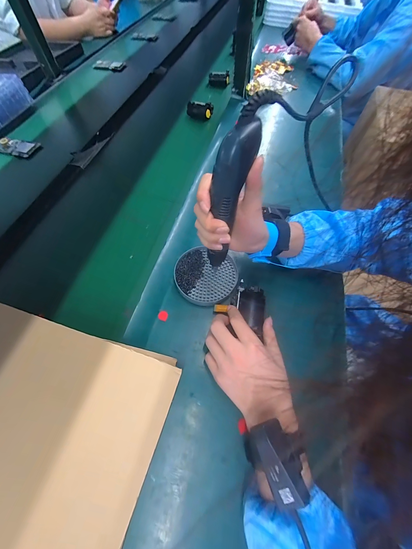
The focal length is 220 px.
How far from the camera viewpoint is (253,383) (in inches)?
11.10

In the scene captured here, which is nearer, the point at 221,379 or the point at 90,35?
the point at 221,379

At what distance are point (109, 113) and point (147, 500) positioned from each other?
1245 millimetres

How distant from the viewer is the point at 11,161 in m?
0.63

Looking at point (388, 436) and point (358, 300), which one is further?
point (358, 300)

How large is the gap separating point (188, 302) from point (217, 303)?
0.173ft

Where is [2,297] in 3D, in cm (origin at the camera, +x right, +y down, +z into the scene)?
(-39.6, 4.5, 43.0)

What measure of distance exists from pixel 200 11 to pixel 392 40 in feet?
5.60

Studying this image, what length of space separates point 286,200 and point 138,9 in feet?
5.62

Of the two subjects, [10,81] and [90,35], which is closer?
[10,81]

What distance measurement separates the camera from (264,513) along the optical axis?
0.23 m

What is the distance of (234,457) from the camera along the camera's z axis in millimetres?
298

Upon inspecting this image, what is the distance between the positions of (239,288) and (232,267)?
0.198 feet

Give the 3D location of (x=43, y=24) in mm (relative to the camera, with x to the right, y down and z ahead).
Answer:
(-736, -1133, 1002)

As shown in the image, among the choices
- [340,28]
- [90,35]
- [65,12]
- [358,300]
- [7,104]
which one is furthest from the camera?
[65,12]

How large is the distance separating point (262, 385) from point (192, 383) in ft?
0.37

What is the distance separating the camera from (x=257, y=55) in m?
0.89

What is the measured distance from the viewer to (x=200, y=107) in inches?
26.86

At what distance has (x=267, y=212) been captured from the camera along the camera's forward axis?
35.9cm

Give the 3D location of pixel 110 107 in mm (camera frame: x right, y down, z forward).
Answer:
(-412, -719, 951)

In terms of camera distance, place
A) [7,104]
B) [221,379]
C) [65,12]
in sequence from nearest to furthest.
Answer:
[221,379] < [7,104] < [65,12]

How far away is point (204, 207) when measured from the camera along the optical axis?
267mm

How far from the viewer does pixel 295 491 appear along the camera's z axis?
211 mm
